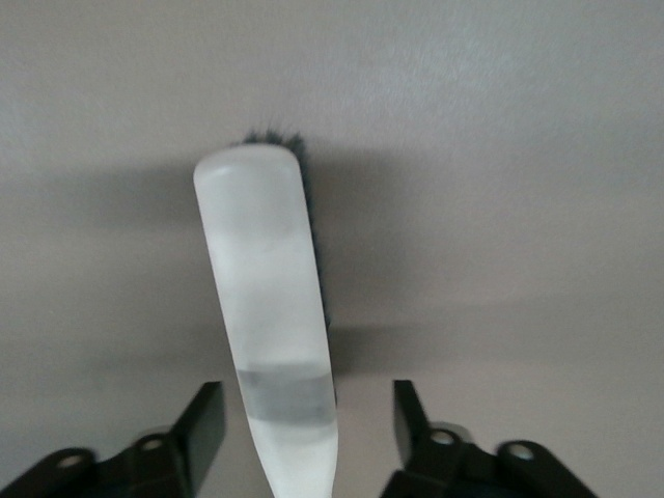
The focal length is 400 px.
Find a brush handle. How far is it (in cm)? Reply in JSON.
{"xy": [250, 194], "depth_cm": 14.9}
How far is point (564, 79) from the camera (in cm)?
16.3
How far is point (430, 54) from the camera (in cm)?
16.3
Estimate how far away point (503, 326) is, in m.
0.20
